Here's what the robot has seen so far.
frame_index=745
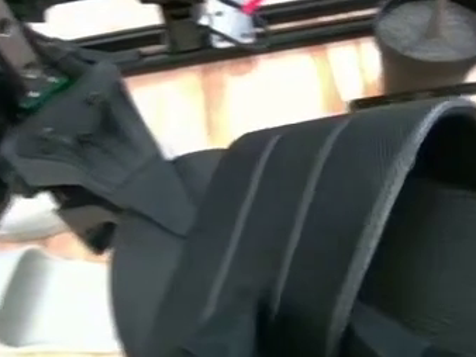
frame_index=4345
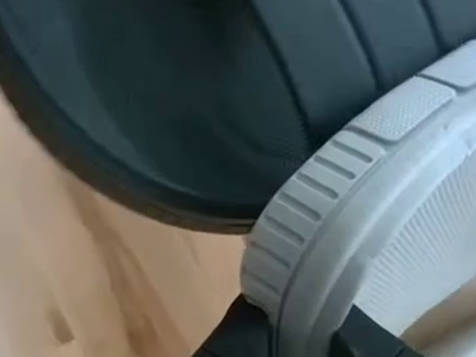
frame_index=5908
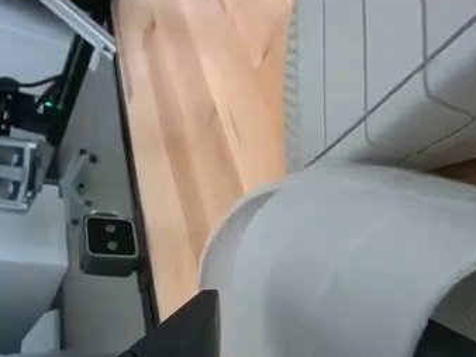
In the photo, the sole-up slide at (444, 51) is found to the right of the gripper.
